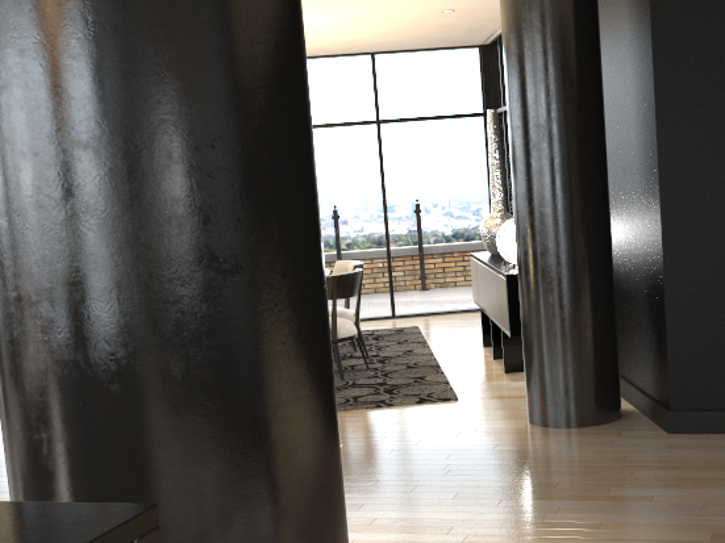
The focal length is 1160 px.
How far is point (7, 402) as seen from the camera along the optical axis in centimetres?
293

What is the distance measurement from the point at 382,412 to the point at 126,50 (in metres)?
4.87

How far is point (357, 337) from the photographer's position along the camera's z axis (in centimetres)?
887

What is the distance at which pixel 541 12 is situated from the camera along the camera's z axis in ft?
20.7

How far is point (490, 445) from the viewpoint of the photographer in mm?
6270

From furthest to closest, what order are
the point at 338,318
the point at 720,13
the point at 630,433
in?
the point at 338,318, the point at 630,433, the point at 720,13

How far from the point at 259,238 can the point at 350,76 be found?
9170mm

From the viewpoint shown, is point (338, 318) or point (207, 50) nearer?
point (207, 50)

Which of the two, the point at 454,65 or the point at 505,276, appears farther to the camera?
the point at 454,65

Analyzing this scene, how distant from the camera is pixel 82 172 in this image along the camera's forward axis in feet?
9.19

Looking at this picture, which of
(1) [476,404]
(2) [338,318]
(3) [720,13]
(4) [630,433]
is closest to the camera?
(3) [720,13]

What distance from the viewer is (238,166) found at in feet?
9.60

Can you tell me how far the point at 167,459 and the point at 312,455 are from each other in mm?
407

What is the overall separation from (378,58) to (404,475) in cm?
690

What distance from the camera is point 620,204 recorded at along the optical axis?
22.8 ft

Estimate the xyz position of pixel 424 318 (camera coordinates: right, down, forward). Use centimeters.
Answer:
(64, 49, 1189)

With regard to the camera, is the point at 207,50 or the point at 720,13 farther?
the point at 720,13

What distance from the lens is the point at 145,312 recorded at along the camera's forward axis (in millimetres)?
2844

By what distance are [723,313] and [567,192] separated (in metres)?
1.08

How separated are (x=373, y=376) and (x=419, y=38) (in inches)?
150

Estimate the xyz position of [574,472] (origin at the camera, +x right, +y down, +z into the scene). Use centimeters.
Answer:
(103, 98, 556)

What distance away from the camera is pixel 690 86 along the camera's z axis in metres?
5.94

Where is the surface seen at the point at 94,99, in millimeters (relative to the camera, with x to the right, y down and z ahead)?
(-624, -402, 2790)
